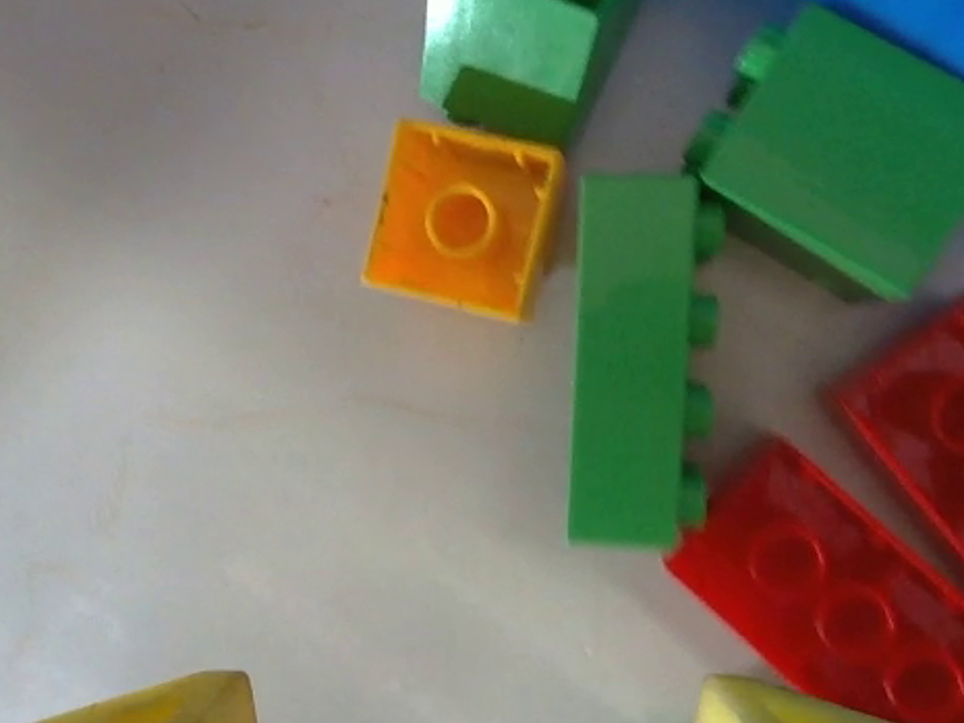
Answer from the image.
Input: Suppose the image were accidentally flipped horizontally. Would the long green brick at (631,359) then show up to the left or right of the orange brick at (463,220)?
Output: Left
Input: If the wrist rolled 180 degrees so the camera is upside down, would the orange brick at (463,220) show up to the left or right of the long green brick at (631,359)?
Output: Right
